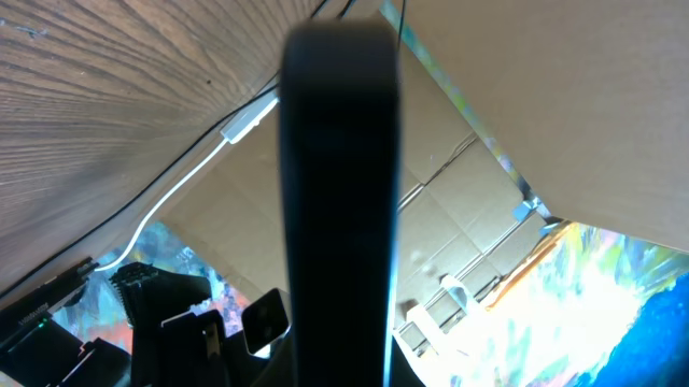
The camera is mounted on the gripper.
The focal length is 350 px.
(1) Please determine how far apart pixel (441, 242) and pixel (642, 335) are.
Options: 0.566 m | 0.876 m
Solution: 0.876 m
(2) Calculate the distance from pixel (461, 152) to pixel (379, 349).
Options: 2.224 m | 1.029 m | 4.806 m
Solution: 1.029 m
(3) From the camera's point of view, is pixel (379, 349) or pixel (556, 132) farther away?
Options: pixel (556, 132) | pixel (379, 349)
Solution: pixel (556, 132)
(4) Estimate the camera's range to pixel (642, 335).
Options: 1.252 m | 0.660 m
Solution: 1.252 m
